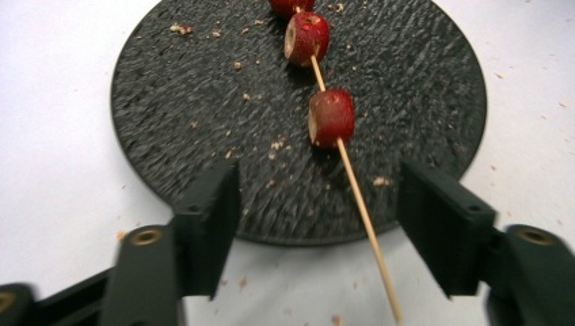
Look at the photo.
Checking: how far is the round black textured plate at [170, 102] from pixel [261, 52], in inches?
2.6in
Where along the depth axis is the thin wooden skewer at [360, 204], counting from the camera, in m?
0.128m
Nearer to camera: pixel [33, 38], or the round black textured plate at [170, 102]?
the round black textured plate at [170, 102]
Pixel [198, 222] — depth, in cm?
6.6cm
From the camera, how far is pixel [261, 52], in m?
0.189m
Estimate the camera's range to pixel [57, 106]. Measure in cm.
18.1cm
